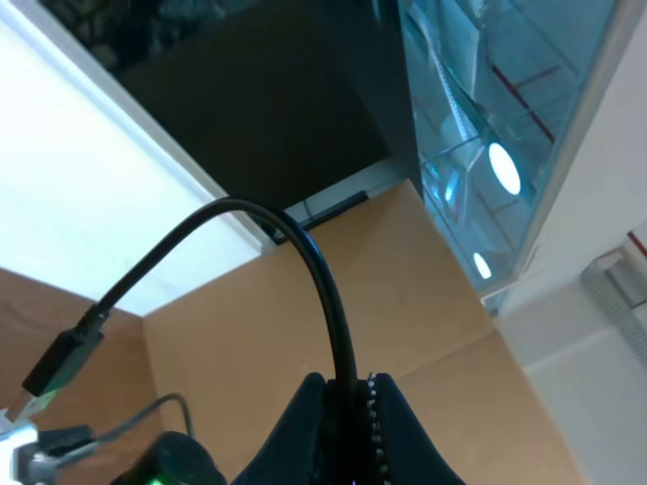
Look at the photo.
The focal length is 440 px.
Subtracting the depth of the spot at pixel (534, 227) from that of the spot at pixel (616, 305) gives 103.8 cm.
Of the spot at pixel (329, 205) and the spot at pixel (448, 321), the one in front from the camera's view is the spot at pixel (448, 321).
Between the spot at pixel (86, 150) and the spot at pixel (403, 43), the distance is 55.4 cm.
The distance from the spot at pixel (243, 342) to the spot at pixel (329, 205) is 40.2 cm.
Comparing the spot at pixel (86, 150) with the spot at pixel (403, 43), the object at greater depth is the spot at pixel (403, 43).
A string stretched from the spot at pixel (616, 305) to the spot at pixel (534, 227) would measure 163.4 cm.
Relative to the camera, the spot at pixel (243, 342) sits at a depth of 104.7 cm.
